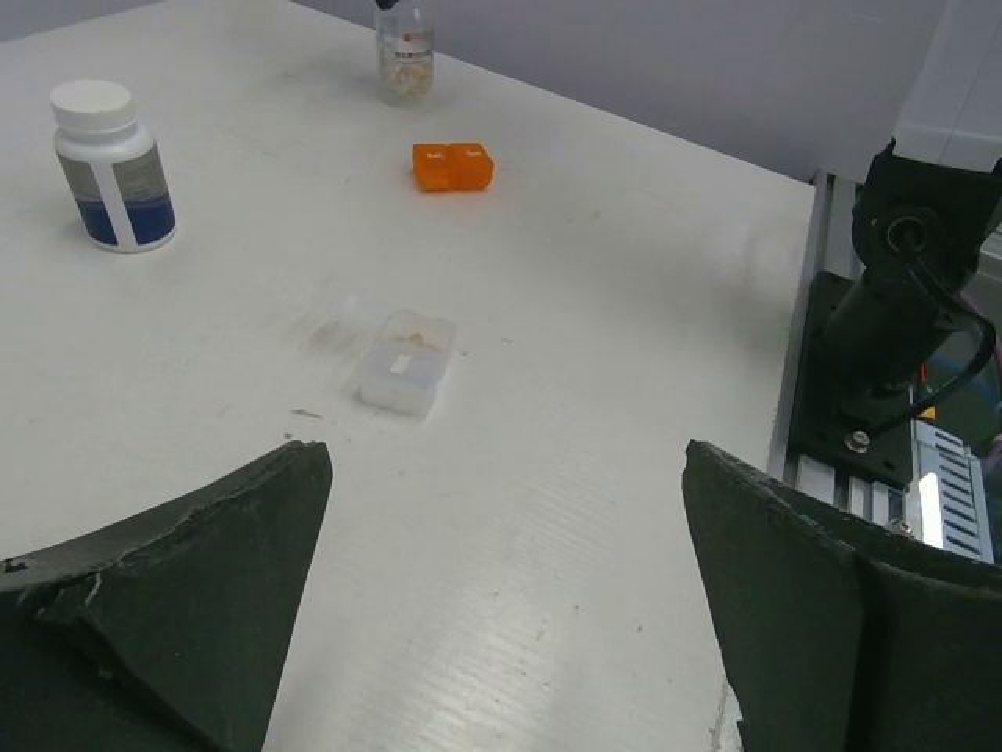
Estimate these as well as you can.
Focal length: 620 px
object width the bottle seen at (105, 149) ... 50 mm
